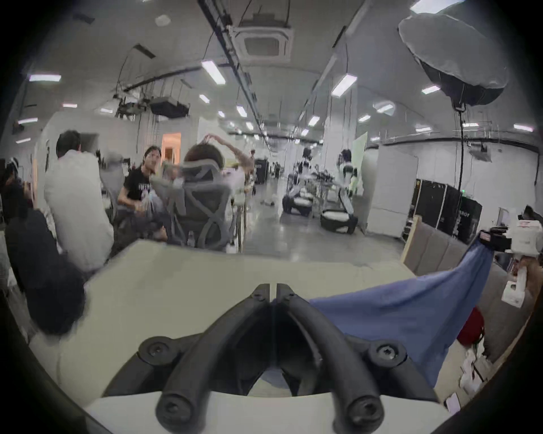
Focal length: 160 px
closest to lens, the point at (326, 178) or the point at (156, 309) = point at (156, 309)
front-most of the point at (398, 239), the point at (199, 125) = point at (398, 239)
real distance the point at (156, 309) to the point at (398, 239) (metres) = 4.05
range the point at (199, 125) to the point at (295, 233) (metres) = 5.70
true distance the point at (258, 133) to the point at (342, 96) (metres) = 4.06
